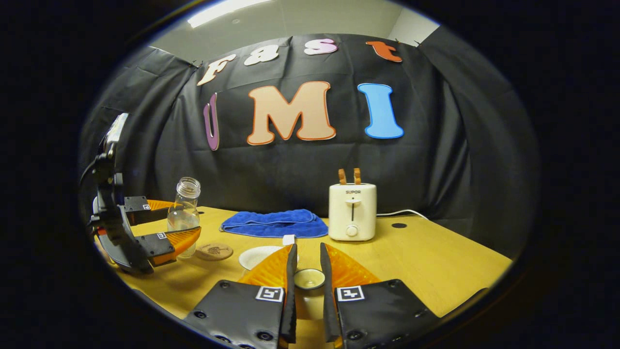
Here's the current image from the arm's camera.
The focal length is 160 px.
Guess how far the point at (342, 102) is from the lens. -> around 0.600 meters
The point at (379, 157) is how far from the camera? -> around 0.582 meters
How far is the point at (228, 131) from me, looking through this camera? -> around 0.674 meters
